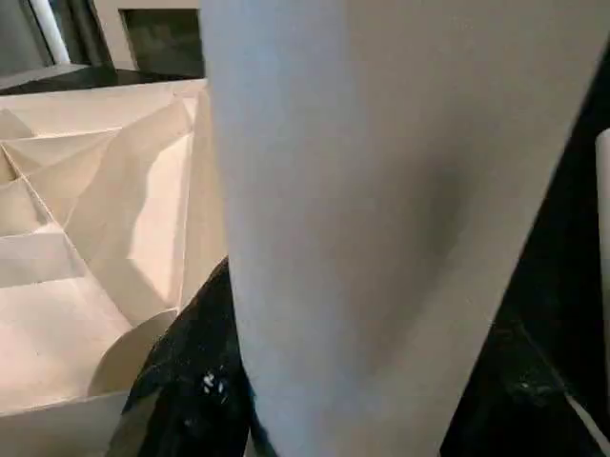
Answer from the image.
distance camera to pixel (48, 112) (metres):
0.33
